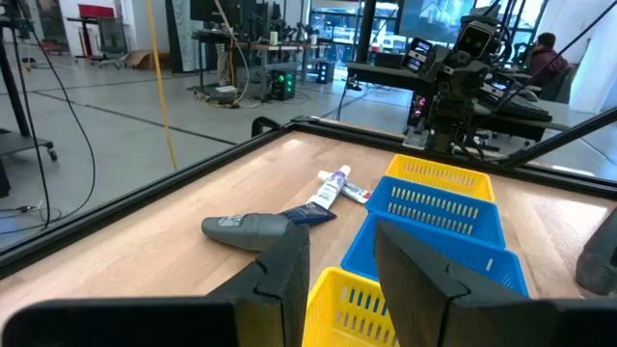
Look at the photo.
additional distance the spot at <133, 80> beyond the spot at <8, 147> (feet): 10.3
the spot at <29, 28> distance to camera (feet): 6.7
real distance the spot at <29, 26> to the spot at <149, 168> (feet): 3.8
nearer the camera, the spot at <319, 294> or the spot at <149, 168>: spot at <319, 294>
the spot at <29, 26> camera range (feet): 6.7
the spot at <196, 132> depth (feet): 11.3
